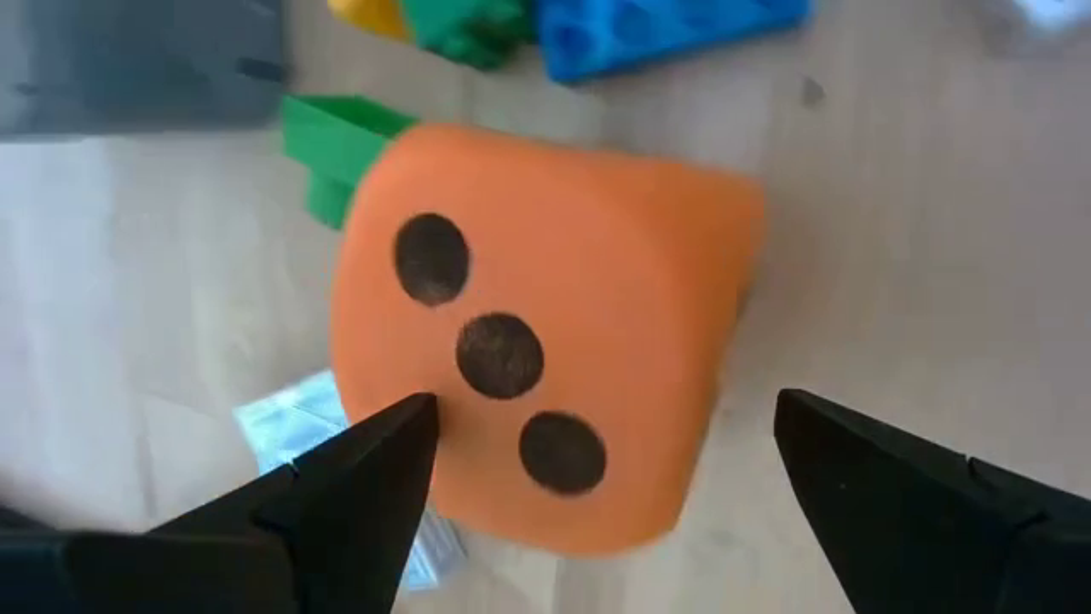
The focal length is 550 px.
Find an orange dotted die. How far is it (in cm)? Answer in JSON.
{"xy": [546, 324], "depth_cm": 10.3}
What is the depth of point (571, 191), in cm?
9.5
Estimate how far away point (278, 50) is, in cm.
20.7
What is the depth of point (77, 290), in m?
0.314
